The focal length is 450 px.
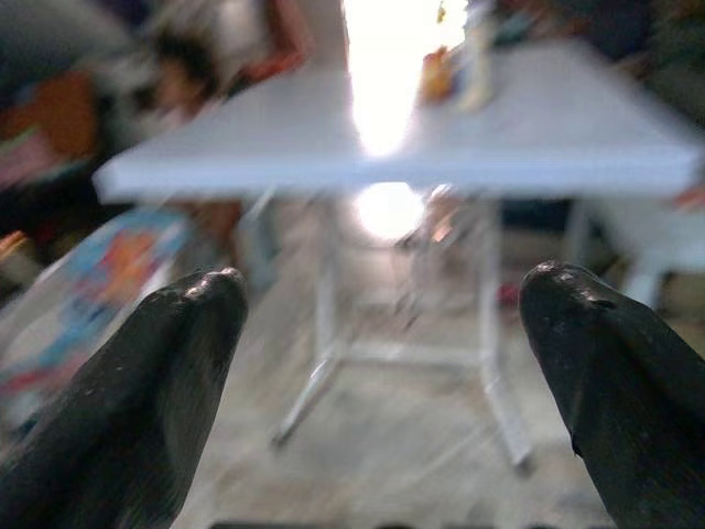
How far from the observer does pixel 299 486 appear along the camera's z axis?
3.128 feet

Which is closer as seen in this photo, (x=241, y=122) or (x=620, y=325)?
(x=620, y=325)

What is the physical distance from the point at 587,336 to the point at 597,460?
0.020m

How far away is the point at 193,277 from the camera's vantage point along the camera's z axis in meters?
0.088

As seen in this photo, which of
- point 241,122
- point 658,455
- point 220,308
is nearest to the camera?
point 658,455

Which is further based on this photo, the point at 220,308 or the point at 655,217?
the point at 655,217

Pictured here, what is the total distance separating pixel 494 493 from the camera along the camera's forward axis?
0.901 meters

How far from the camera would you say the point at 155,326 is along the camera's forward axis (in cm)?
7.0

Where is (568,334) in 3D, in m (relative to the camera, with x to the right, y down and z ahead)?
(0.040, 0.013, 0.083)

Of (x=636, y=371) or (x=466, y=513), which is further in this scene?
(x=466, y=513)

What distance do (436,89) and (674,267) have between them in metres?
0.567

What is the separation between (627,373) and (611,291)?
0.020m

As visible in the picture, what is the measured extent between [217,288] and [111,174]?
76.1cm

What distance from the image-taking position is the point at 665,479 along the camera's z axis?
61 mm

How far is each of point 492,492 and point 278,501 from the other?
0.441 metres

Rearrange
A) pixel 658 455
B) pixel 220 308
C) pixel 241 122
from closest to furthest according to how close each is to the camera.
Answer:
pixel 658 455
pixel 220 308
pixel 241 122

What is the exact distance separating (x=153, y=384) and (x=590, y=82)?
3.309 feet

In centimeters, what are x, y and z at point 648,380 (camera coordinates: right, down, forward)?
(4.2, 1.7, 6.4)

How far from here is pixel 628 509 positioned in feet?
0.224

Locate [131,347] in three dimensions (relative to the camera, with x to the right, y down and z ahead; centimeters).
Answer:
(-3.3, 1.2, 6.6)

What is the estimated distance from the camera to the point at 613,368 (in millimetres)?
70

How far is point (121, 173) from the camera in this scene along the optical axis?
730 mm

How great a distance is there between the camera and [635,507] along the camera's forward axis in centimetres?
6.7
